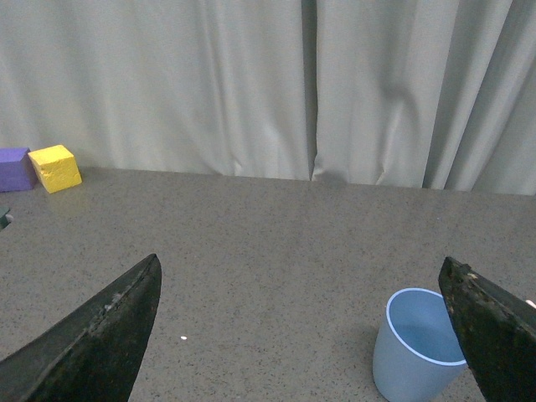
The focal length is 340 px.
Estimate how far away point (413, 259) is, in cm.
51.6
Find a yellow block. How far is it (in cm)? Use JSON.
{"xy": [55, 168], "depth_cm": 59.5}
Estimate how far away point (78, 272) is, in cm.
44.6
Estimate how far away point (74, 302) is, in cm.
40.4
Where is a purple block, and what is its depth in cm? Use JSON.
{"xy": [14, 170], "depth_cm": 58.6}
